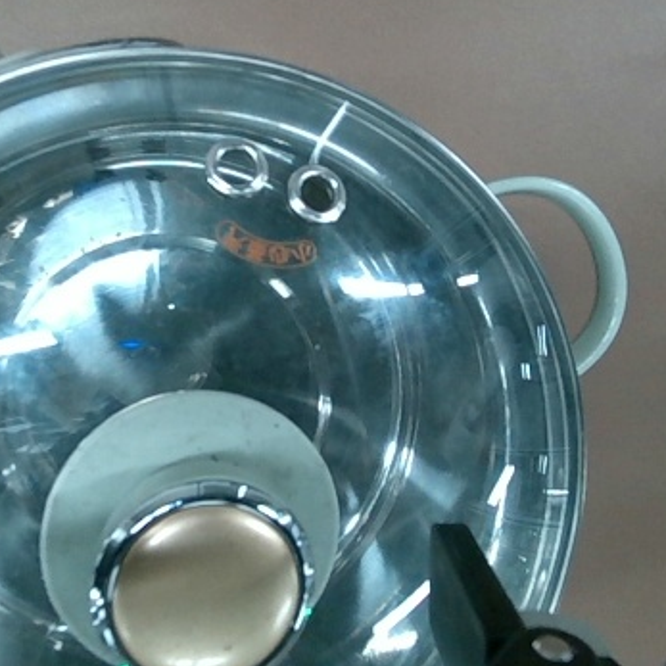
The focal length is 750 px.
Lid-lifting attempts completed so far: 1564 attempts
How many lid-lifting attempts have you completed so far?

1564 attempts

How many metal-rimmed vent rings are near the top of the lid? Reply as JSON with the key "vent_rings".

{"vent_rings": 2}

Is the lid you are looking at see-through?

Yes, the lid is made of clear, see-through material.

I'd like to know the width of the tan knob at pixel (208, 588).

about 1.6in

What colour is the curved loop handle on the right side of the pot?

The loop handle is pale green.

